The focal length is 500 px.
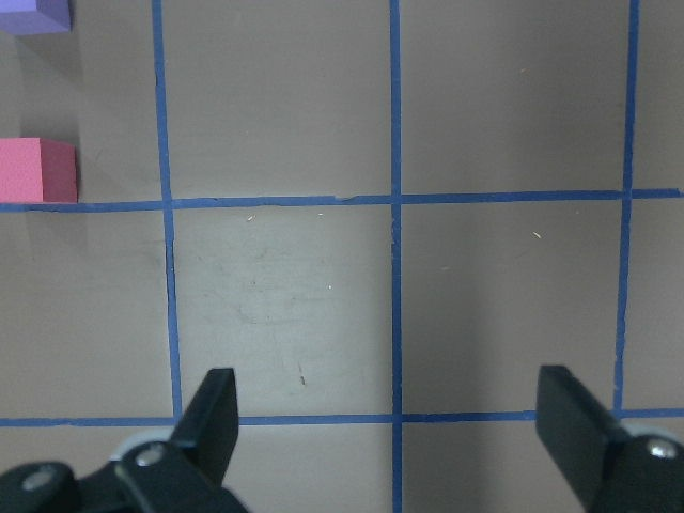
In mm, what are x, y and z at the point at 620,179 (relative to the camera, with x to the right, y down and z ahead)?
(281, -79, 520)

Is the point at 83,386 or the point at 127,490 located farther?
the point at 83,386

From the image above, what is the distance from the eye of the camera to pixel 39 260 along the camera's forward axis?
531 mm

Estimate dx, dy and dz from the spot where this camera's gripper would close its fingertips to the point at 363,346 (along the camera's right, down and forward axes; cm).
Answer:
(0.3, 6.1, 38.1)

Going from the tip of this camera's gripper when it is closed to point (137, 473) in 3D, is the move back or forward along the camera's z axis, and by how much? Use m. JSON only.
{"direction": "back", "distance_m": 0.066}

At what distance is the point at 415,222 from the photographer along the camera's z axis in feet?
1.72

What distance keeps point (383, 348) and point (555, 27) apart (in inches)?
14.79

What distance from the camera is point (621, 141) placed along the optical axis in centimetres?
51.6

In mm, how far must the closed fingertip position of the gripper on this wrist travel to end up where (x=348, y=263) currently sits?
373

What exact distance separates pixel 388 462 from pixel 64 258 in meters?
0.41

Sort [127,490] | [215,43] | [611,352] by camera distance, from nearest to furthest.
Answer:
1. [127,490]
2. [215,43]
3. [611,352]

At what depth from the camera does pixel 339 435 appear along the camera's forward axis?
0.55 metres

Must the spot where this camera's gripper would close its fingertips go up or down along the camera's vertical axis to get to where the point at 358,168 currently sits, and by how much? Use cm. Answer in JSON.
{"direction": "up", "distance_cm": 12.9}

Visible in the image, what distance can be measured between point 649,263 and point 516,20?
289 mm

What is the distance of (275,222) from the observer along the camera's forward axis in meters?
0.53

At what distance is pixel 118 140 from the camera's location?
0.52 m

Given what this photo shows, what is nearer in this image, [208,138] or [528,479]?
[208,138]

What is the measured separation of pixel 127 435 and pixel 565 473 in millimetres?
542

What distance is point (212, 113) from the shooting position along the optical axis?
51.4cm

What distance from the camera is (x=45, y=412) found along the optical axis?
0.55 meters

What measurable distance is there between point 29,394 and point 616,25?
0.73 metres

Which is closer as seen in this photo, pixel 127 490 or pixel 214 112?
pixel 127 490

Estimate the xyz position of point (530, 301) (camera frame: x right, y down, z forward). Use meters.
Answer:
(0.192, 0.050, 0.534)

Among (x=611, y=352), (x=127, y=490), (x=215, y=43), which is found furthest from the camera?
(x=611, y=352)

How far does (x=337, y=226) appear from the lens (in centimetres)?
52.6

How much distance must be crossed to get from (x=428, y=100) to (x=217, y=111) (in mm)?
217

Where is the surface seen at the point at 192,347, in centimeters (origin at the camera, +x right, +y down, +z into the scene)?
(-17.1, 10.1, 54.1)
